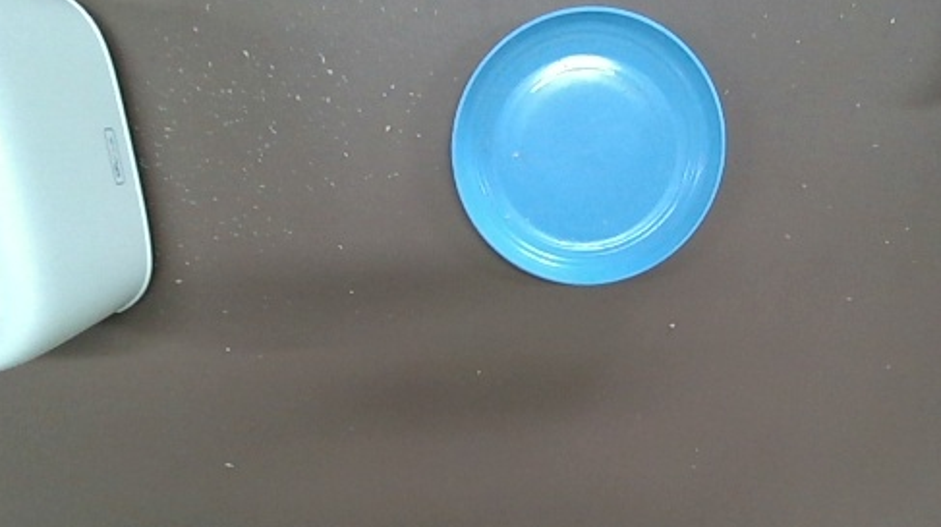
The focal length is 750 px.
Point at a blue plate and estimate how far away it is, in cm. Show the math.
Location: (590, 120)
Endpoints: (588, 8), (588, 282)
Size in the image = 282 − 8 = 274 px
True size ≈ 19.6 cm
Distance from the camera = focal length × true size ÷ size in the image = 750 × 19.6 ÷ 274 = 53.6 cm
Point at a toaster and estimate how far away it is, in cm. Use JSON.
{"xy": [18, 201], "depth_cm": 39.7}
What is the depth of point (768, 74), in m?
0.555
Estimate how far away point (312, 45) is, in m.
0.530
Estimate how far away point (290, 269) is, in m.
0.574
